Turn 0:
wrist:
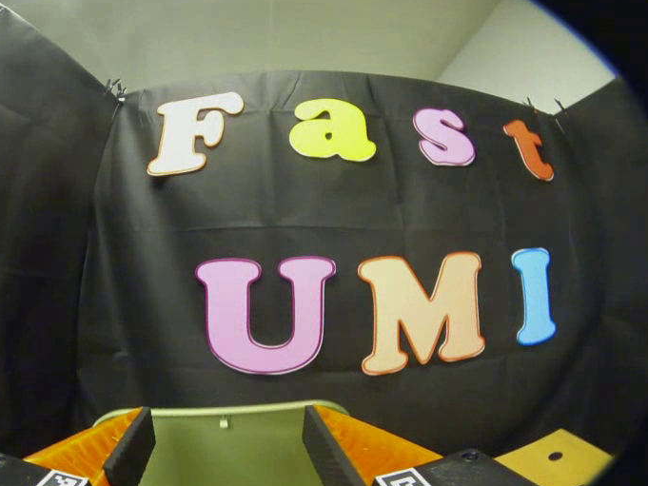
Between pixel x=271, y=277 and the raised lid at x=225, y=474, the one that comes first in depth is the raised lid at x=225, y=474.
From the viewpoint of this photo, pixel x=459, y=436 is 58.9 cm away.
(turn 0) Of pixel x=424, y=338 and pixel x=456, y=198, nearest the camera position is pixel x=424, y=338.
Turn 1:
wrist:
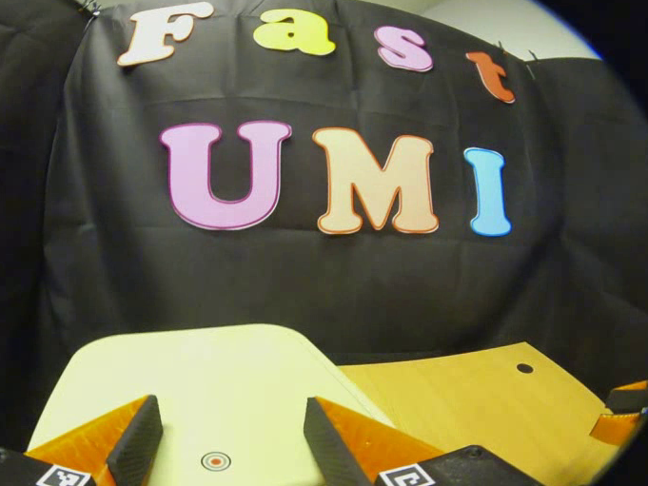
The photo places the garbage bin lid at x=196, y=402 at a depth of 14.3 cm.
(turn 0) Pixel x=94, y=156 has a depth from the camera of 62.4 cm.
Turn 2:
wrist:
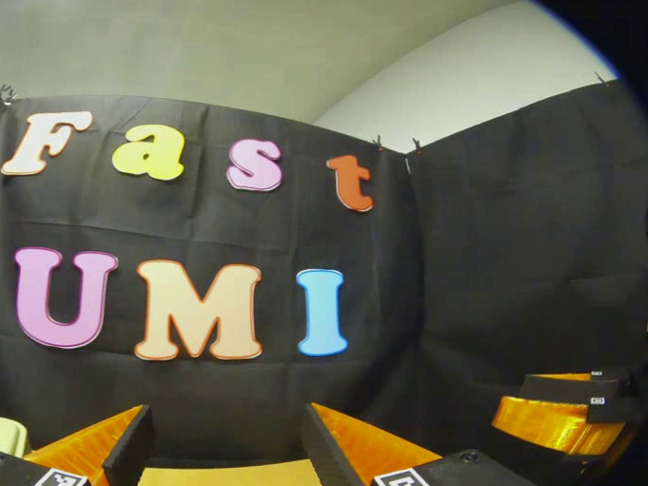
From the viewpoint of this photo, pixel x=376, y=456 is 8.6 cm away.
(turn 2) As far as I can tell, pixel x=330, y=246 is 93.9 cm from the camera.
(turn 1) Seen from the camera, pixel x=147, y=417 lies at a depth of 9.9 cm.
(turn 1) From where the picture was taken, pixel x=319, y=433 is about 11.2 cm away.
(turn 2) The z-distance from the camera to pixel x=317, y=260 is 90.0 cm.
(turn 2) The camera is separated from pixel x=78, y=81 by 131.3 cm.
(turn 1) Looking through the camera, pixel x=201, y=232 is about 65.2 cm away.
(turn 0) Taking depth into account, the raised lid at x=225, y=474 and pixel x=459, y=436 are 74.1 cm apart.
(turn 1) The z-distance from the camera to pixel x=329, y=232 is 71.6 cm.
